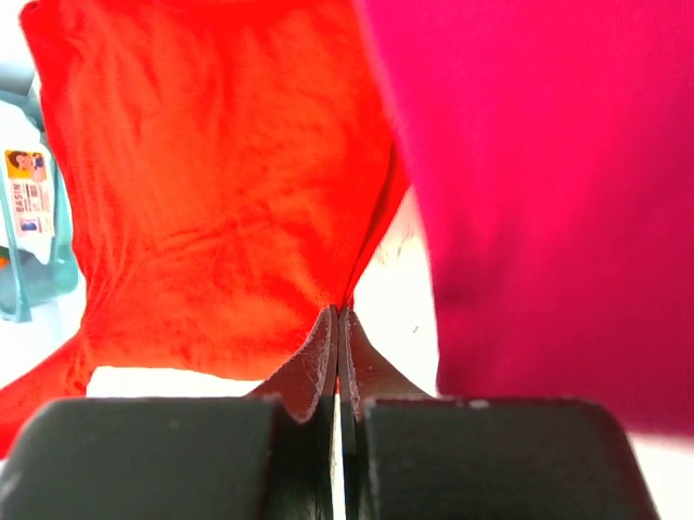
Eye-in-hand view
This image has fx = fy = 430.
I want to know how far the spot at 258,108 is from the camera. Measure in inches. Just the number.
12.2
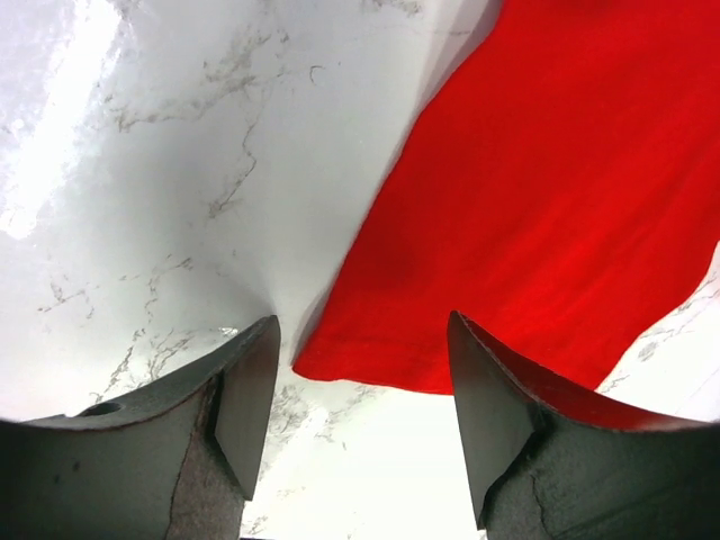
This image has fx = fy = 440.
I want to know how far the spot at 585,127 is from the camera. Measure in inches. Just the number.
6.0
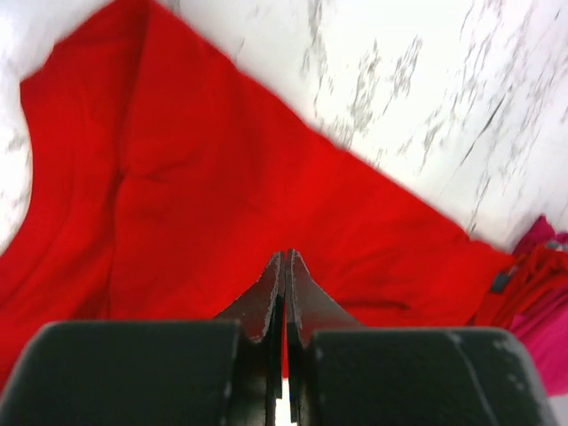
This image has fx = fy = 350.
I want to know how far the spot at 133,223 is from the camera. Measure in inches. Just the number.
8.6
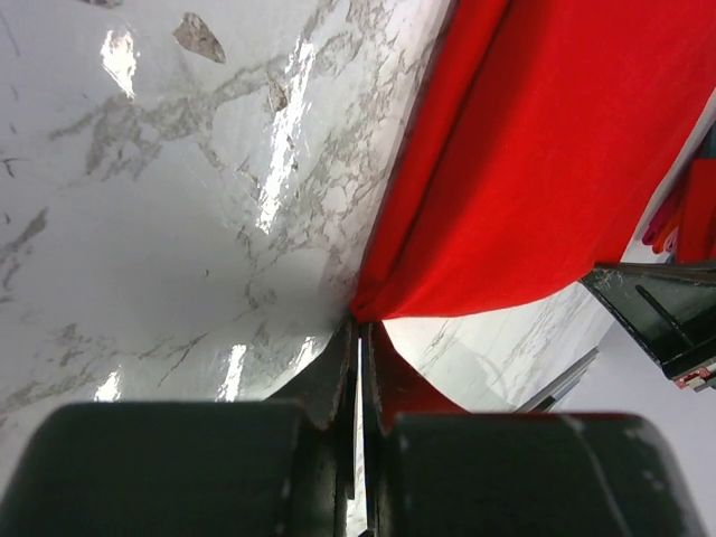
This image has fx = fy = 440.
I want to know how far the spot at 247,251 is from the camera. Measure in inches. Just the number.
4.1
